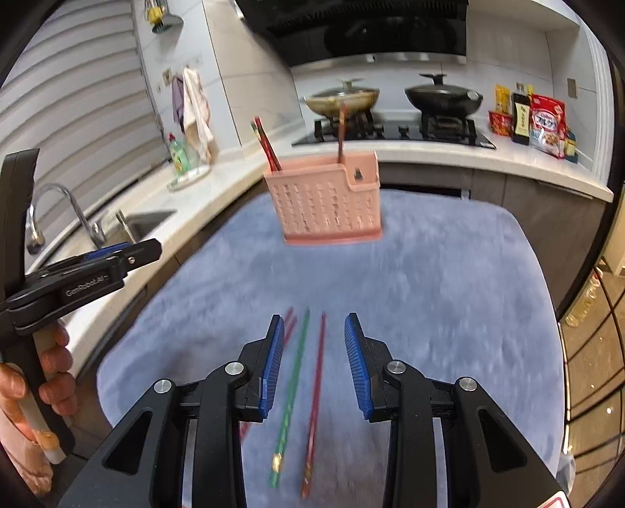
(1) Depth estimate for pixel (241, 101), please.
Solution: 78.4 centimeters.
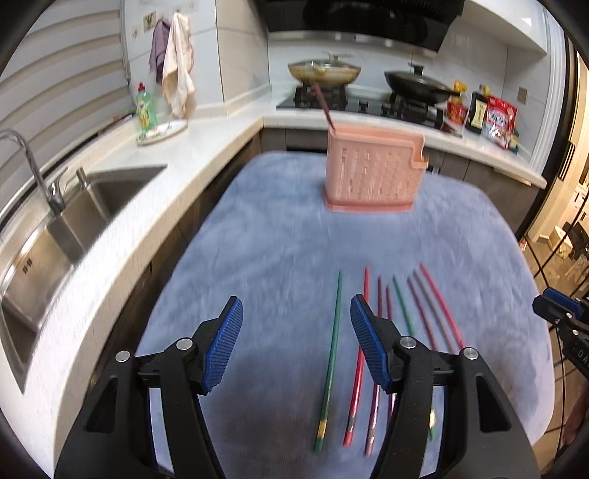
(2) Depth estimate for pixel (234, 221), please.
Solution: 39.3 centimeters.
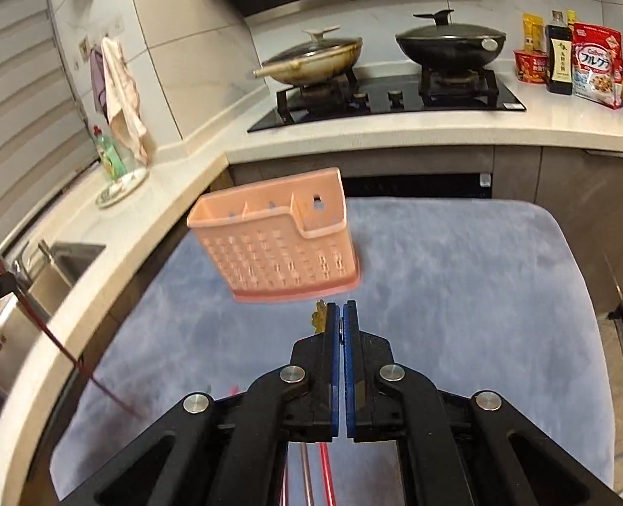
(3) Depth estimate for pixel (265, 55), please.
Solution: 110.8 centimeters.
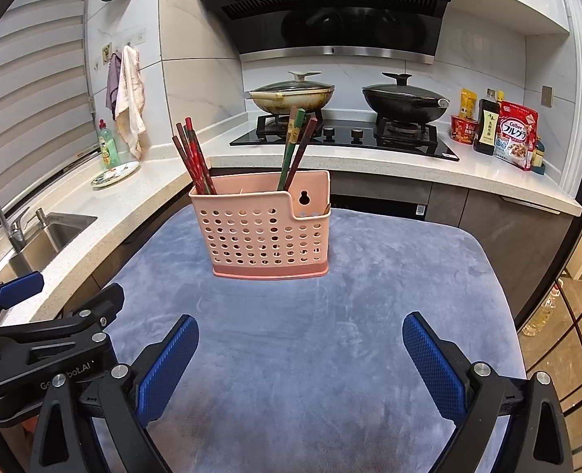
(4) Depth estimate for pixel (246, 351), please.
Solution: 29.0 centimeters.
